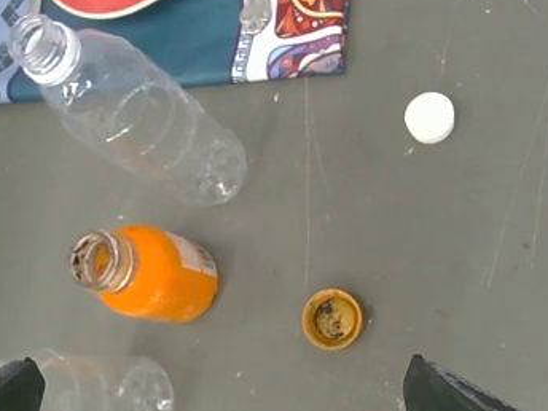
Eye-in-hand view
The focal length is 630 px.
> To reach the squat orange bottle in this image, which way should the white cap at (430, 115) go vertically?
down
> Would you say the gripper sits to the left of the white cap at (430, 115)?
Yes.
> To get to the squat orange bottle in this view, which way must the white cap at (430, 115) slide, left or right?
left
> If we drive the gripper forward 110 mm, do the fingertips stop short of the point where they'd be even with the squat orange bottle?
Yes.
